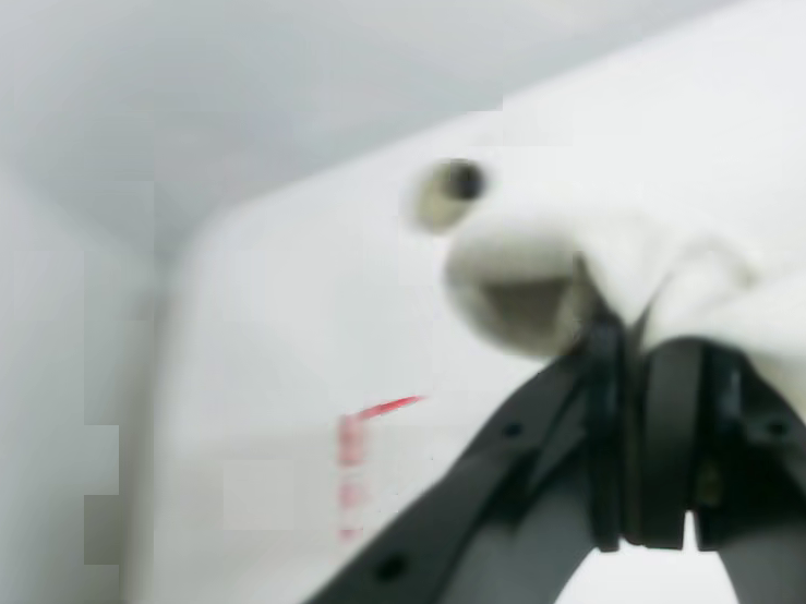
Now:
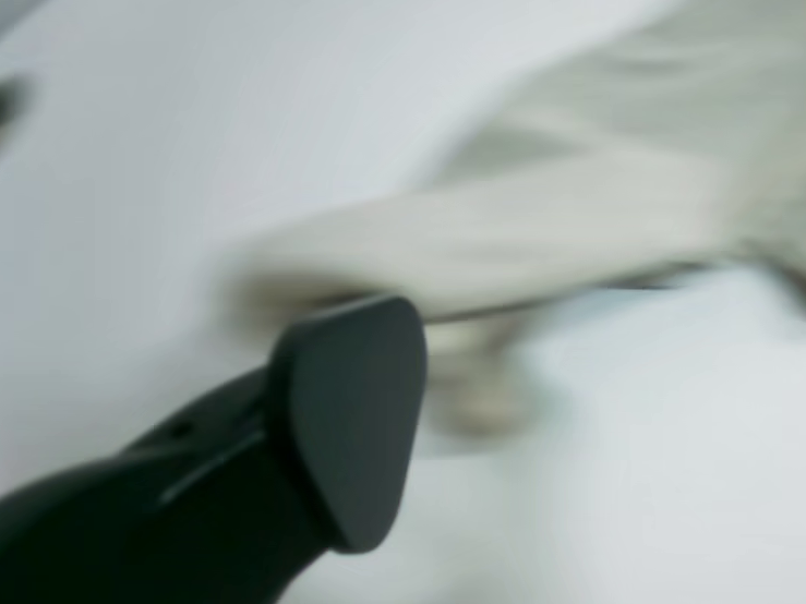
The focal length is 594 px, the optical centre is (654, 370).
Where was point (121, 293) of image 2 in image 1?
hidden
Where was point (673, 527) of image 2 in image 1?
out of view
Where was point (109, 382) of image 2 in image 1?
hidden
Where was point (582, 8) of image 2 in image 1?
out of view
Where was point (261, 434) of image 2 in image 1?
on the gripper
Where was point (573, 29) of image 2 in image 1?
out of view
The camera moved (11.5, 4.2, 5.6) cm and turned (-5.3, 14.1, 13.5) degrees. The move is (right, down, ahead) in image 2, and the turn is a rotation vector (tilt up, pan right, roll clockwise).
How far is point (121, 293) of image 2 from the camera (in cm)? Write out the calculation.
Same point in image 1: hidden, so can't triangulate
Estimated depth ≈ 28.3 cm
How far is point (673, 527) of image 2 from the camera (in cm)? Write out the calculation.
Same point in image 1: out of view, so can't triangulate
Estimated depth ≈ 22.4 cm
